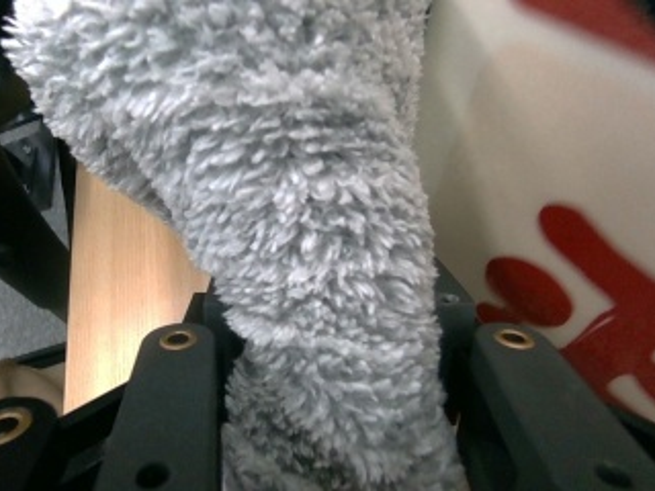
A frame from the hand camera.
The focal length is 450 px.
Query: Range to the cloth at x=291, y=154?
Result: 0.066 metres
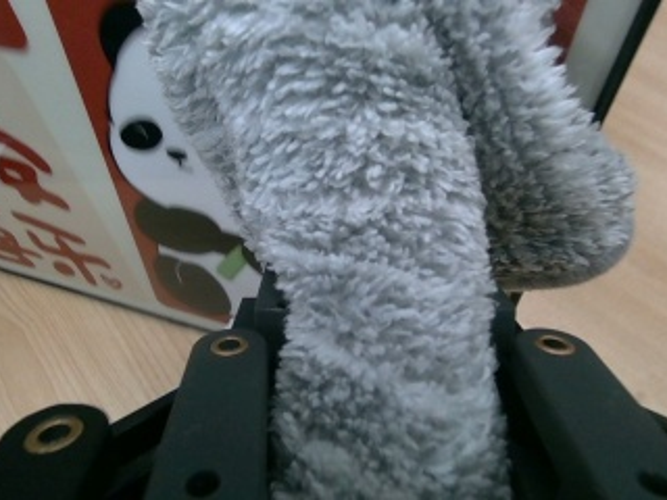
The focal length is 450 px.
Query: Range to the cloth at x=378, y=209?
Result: 0.066 metres
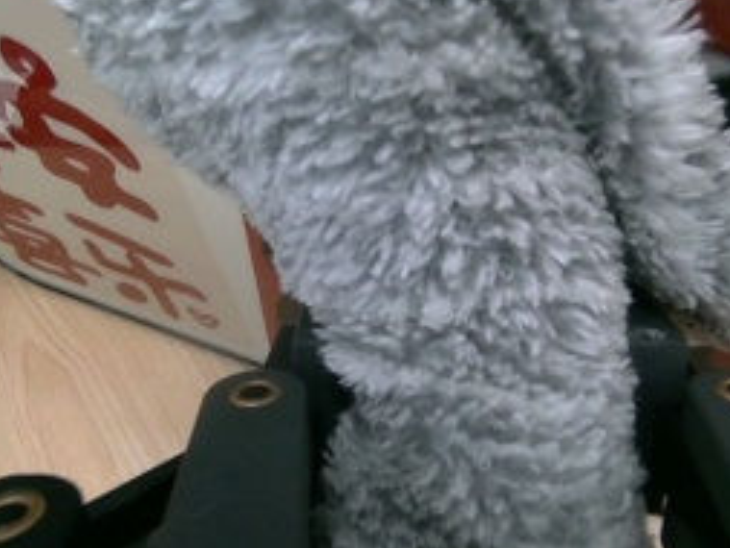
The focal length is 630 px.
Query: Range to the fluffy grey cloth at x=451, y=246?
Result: 0.066 metres
